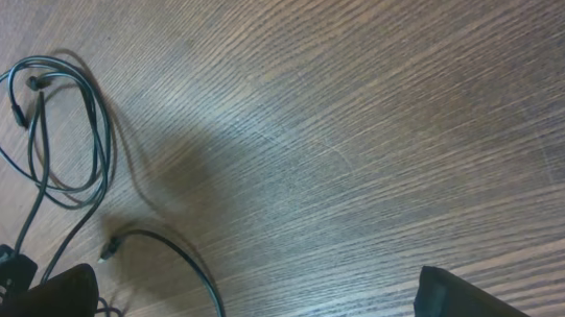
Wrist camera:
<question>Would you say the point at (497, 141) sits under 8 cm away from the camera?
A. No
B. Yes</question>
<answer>A.</answer>
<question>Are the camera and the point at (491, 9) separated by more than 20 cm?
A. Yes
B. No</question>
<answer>B.</answer>
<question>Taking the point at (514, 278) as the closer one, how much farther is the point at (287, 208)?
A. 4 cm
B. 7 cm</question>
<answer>A.</answer>
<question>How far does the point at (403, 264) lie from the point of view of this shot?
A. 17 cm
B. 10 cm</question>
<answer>A.</answer>
